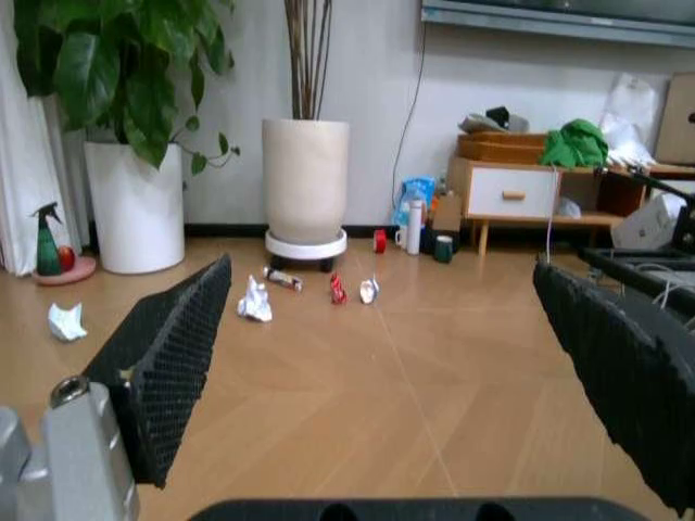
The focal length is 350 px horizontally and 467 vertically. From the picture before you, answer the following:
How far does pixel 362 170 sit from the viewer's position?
2056 millimetres

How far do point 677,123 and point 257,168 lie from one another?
8.312ft

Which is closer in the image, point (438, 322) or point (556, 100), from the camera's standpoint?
point (438, 322)

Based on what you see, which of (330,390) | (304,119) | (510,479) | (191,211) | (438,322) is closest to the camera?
(510,479)

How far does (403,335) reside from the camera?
1.179 metres

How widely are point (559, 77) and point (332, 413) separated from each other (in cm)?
213.2

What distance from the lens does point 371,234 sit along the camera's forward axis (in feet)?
7.027

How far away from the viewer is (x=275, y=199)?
155.8 cm

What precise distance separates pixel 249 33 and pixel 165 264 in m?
1.014

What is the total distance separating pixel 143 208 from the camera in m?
1.478

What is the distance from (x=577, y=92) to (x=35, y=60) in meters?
2.713

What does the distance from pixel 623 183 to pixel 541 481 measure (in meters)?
1.917

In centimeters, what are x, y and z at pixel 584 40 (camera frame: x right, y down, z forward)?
(144.4, -99.5, 203.6)

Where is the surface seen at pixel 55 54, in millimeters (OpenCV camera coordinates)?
(-1113, -610, 1340)

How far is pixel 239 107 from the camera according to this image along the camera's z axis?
193.1cm

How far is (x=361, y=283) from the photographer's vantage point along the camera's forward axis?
5.039ft

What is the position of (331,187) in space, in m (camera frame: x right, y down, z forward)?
(-0.047, -0.255, 1.550)

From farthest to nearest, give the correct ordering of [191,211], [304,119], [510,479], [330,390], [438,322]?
[191,211], [304,119], [438,322], [330,390], [510,479]

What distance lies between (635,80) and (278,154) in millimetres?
2220

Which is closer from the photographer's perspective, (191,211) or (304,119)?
(304,119)

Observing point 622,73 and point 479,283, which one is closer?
point 479,283

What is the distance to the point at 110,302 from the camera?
50.86 inches

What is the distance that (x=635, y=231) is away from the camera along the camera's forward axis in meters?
1.739
